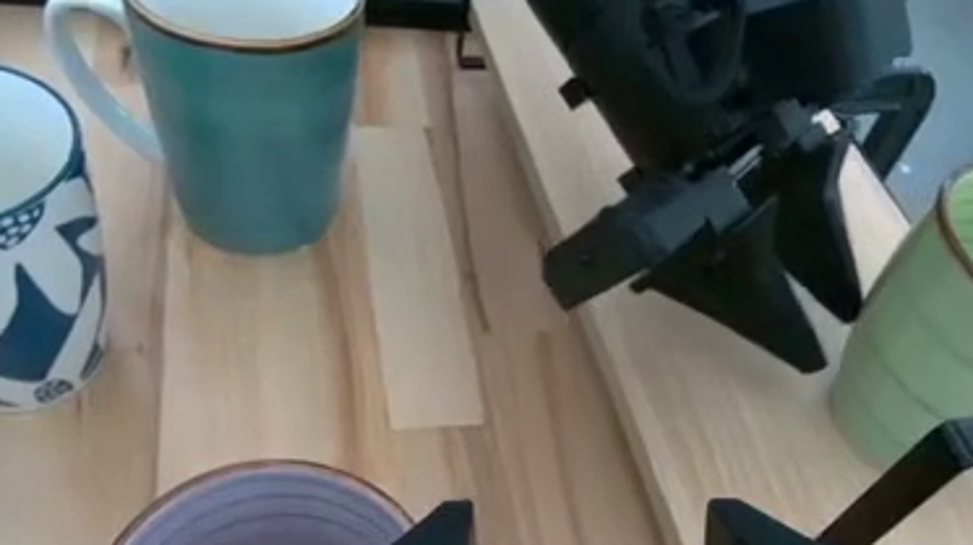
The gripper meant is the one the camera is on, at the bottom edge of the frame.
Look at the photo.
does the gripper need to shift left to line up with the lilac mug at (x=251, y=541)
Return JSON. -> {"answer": true}
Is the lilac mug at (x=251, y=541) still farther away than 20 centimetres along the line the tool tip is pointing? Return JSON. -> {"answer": false}
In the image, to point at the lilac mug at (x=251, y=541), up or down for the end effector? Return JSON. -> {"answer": "down"}
